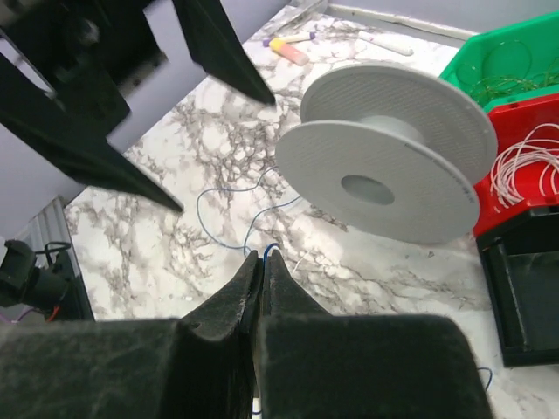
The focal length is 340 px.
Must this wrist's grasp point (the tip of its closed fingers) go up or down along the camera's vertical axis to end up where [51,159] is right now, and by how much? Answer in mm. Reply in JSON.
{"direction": "up", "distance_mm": 49}

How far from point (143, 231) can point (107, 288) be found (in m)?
0.111

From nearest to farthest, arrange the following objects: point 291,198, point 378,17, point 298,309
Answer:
point 298,309
point 291,198
point 378,17

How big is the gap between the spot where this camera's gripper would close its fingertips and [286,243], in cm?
32.1

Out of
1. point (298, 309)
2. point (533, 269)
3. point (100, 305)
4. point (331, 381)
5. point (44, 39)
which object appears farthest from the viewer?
point (100, 305)

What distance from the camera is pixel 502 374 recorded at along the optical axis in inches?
11.92

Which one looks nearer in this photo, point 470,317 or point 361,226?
point 470,317

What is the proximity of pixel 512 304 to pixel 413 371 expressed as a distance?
1.069 ft

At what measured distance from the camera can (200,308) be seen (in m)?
0.086

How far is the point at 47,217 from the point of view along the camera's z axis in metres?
0.780

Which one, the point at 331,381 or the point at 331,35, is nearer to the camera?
the point at 331,381

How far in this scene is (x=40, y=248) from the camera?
723mm

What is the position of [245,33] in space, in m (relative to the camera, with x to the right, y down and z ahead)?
(-0.091, -0.446, 0.850)

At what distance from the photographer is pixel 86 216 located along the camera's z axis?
28.15 inches

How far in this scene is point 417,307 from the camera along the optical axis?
360 mm

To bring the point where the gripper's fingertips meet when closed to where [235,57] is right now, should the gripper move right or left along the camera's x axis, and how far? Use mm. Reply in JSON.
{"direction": "left", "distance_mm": 23}

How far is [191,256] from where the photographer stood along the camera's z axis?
532mm

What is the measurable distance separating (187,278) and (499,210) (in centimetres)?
41.6

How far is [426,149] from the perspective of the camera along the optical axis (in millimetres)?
244

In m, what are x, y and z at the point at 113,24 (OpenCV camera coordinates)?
(-0.099, -0.110, 0.198)

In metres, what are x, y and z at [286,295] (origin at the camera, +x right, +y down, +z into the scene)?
(0.001, 0.022, 0.092)

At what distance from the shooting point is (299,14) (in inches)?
29.14

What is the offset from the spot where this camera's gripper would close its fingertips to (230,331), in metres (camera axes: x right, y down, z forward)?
(-0.003, 0.001, -0.089)

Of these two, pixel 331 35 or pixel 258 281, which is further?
pixel 331 35

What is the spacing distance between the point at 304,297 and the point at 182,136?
0.683 metres

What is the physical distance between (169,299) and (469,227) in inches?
16.05

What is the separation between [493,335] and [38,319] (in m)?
0.708
